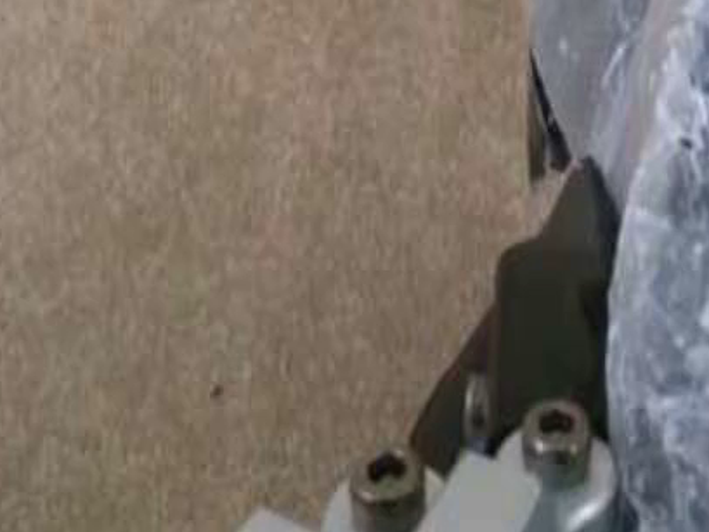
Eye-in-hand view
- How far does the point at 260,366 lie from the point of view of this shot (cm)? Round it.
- Close to 41 cm.
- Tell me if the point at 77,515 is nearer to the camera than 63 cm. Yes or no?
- yes
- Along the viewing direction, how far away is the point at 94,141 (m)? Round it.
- 0.44 m from the camera.
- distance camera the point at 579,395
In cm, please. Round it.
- Its depth is about 11 cm.
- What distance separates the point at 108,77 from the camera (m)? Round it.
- Its depth is about 0.45 m.
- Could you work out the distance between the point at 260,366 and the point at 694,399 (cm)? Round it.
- Straight line: 32 cm.
